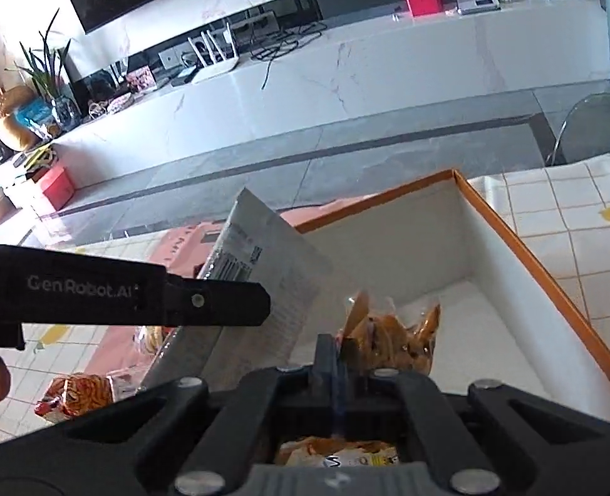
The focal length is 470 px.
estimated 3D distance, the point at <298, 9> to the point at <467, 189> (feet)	6
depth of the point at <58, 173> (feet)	7
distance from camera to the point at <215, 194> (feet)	5
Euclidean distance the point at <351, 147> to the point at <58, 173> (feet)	5
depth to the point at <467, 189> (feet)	1
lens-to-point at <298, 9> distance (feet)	6
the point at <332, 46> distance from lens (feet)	5
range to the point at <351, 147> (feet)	5
